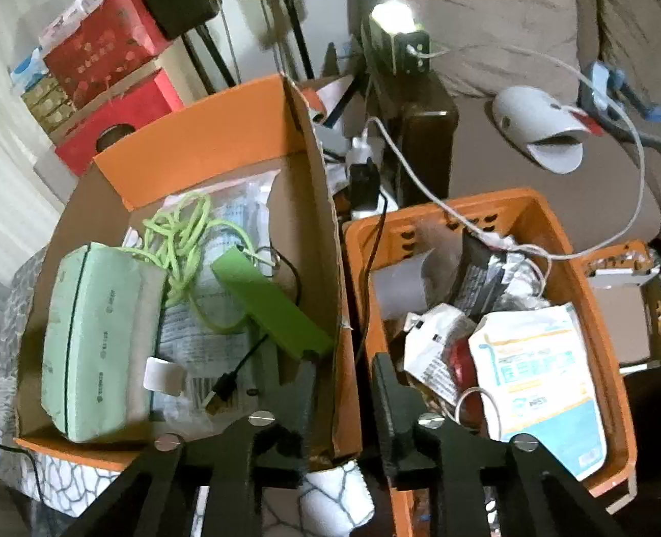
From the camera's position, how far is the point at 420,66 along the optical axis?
0.386m

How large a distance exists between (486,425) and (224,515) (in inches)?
8.38

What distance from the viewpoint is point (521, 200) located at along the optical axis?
1.031ft

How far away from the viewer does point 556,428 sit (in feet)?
0.617

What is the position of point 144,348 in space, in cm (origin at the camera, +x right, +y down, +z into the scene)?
(-13.1, 5.5, 18.8)

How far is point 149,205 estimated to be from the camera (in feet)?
1.095

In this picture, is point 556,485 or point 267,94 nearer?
point 556,485

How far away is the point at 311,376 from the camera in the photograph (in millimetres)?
102

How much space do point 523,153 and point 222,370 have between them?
62.3 cm

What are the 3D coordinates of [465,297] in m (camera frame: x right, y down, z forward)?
(0.124, 0.027, 0.270)

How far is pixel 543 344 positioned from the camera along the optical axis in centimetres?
23.1

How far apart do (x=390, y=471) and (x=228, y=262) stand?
171mm

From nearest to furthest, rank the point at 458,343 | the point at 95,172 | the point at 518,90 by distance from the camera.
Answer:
the point at 458,343 → the point at 95,172 → the point at 518,90

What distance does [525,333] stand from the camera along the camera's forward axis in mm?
236

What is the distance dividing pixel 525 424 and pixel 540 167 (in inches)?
19.63

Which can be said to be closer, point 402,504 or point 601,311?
point 402,504

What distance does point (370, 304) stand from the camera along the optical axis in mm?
296
